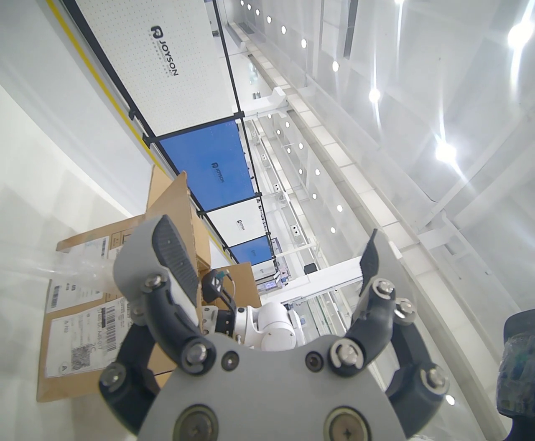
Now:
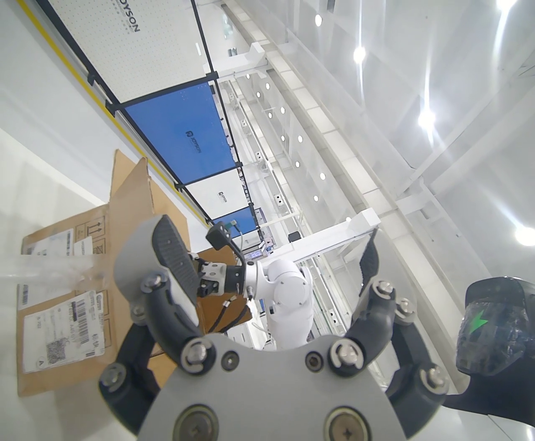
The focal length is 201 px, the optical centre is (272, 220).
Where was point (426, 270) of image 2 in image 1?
[454, 311]
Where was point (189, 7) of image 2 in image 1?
[222, 56]
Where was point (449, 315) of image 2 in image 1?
[481, 364]
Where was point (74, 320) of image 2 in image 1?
[102, 326]
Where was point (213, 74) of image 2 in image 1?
[240, 114]
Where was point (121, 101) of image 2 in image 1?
[157, 134]
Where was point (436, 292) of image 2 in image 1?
[466, 336]
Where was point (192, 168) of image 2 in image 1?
[214, 197]
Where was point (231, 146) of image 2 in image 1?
[252, 177]
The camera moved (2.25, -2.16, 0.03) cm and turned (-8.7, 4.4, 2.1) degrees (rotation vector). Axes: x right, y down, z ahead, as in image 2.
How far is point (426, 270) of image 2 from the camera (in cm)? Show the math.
Match in image 1: (454, 311)
Lens distortion: too large to triangulate
Estimated depth ~ 448.2 cm
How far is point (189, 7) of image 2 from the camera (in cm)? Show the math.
Match in image 1: (222, 56)
Lens distortion: too large to triangulate
Estimated depth ~ 153.0 cm
